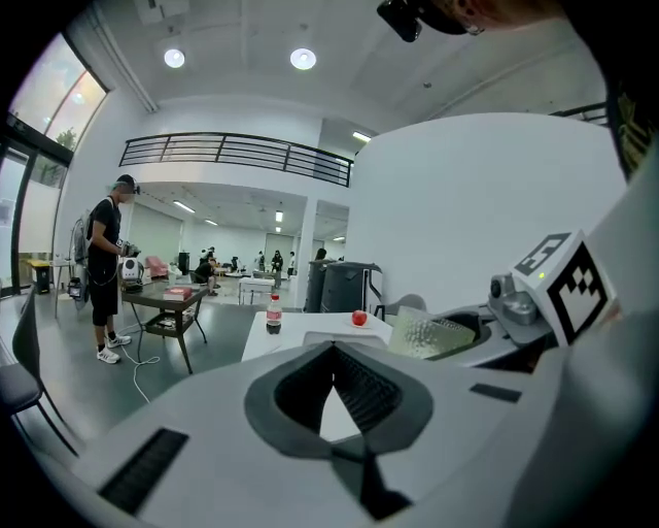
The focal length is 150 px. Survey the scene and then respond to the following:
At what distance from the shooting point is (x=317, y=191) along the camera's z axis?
3118 millimetres

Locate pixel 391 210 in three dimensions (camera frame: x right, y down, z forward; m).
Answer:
(0.867, -0.761, 2.037)

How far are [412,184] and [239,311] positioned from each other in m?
3.386

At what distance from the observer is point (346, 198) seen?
129.63 inches

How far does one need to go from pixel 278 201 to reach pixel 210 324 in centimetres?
321.3

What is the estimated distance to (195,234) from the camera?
4853 mm

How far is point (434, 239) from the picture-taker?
1396 millimetres

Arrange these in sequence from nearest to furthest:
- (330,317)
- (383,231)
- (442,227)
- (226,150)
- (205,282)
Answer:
(330,317) < (442,227) < (383,231) < (226,150) < (205,282)

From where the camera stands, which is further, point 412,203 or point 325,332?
point 412,203

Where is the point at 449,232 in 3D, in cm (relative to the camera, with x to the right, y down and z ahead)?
(112.4, -30.6, 124.1)

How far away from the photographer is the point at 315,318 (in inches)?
32.09

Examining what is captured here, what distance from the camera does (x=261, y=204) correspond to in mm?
4087

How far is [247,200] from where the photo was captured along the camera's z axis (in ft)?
12.484

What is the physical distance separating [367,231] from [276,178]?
212.1cm

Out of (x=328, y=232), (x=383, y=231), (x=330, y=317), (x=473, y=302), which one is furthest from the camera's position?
(x=328, y=232)

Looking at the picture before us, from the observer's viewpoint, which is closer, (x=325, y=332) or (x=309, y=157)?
(x=325, y=332)

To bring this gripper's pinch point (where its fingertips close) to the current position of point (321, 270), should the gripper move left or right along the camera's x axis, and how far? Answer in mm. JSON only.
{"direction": "left", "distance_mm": 134}

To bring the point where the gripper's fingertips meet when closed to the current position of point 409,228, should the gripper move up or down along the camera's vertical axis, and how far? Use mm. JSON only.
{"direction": "up", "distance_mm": 493}

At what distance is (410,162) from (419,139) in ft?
1.118

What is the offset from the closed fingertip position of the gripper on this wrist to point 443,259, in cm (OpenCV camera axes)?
(106.8, -10.7, 118.0)

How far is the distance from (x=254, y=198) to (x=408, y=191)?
3.617m

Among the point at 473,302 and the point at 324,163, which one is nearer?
the point at 473,302

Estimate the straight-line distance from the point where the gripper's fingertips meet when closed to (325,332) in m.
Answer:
0.534

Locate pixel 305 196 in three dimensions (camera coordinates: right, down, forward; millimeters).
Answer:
(-513, -1425, 3055)

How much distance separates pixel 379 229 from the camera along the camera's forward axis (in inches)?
89.67

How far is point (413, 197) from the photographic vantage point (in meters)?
1.676

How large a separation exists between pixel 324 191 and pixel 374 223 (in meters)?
1.435
